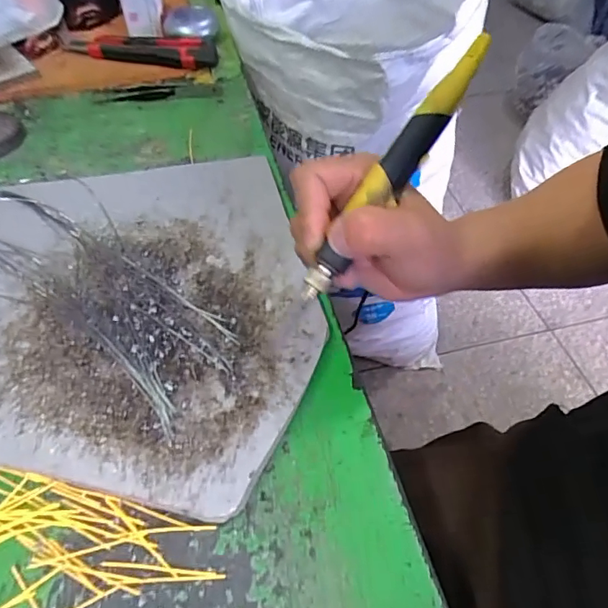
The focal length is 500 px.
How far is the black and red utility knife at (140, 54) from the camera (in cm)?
53.4
